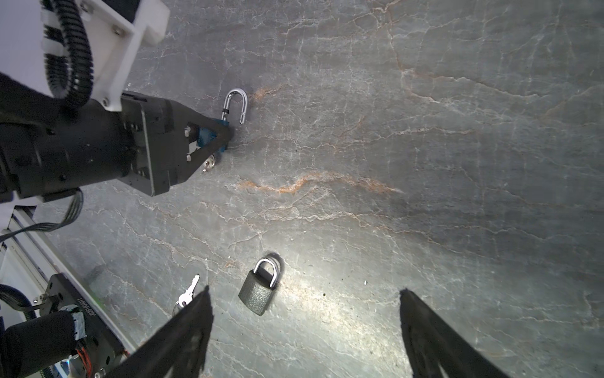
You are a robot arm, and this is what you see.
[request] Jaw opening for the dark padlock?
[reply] 0.031 metres
